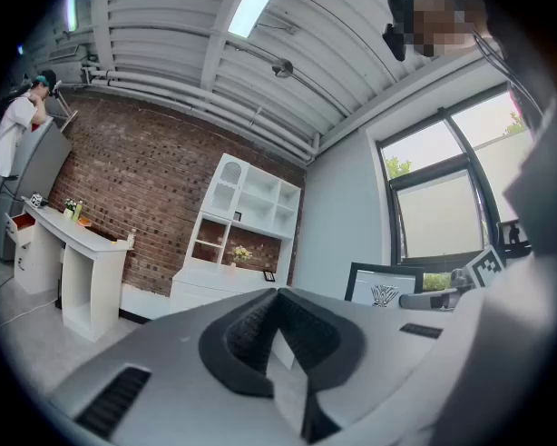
Range to point (x=272, y=330)? Reply in plain English.
The distance between the lens and point (x=272, y=330) is 0.09 metres.
For this image, determine the depth of point (x=259, y=113). Reply in plain English.
The distance between the lens and point (x=259, y=113) is 1.63 metres.
Report the point-to-point distance between point (x=337, y=167) and point (x=272, y=330). Reply in plain English.
The distance separating point (x=337, y=167) and point (x=272, y=330) is roughly 1.96 metres.
distance camera point (x=197, y=252)
Reply in plain English.
The depth of point (x=197, y=252) is 1.26 metres.
What's the camera's distance to point (x=363, y=106)? Reply in plain English.
From where the picture was taken, point (x=363, y=106) is about 1.26 metres away.
Please tell me the depth of point (x=387, y=144) as seen from the camera. Reply in plain English.
In this image, the depth of point (x=387, y=144) is roughly 1.36 metres.
Give the 3D distance separating point (x=387, y=144) and point (x=197, y=252). Reply in plain English.
Taking depth into account, point (x=387, y=144) and point (x=197, y=252) are 2.64 metres apart.
